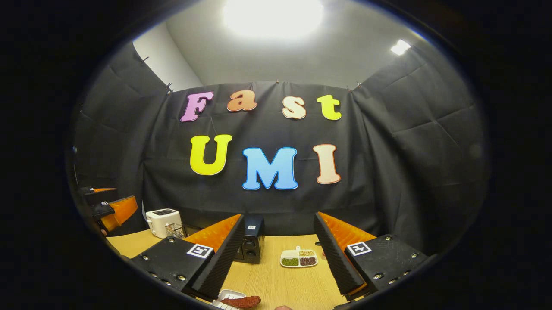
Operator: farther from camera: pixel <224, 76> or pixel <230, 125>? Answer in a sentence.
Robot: It's pixel <224, 76>.
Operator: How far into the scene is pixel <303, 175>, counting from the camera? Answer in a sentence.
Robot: It's roughly 86.3 cm from the lens.
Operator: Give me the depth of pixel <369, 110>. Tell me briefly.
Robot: About 91.0 cm from the camera.
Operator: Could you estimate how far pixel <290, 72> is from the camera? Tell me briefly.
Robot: 206.6 cm.
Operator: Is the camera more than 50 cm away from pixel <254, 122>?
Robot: yep
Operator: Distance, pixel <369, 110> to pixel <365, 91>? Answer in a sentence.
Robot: It's about 23.7 cm.
